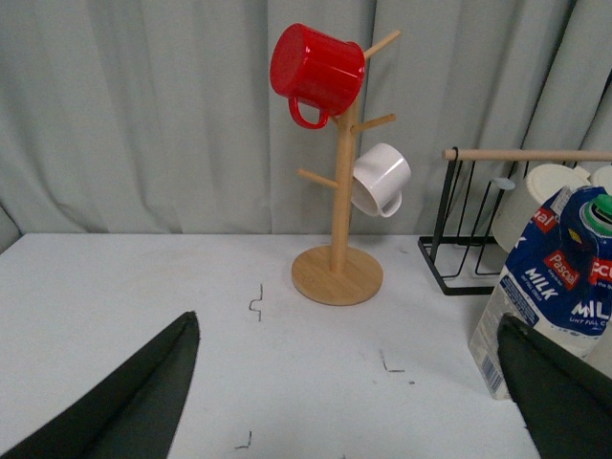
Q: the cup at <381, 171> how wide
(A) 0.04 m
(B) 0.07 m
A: (B)
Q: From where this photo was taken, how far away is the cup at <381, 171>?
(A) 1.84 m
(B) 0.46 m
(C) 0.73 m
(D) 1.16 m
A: (B)
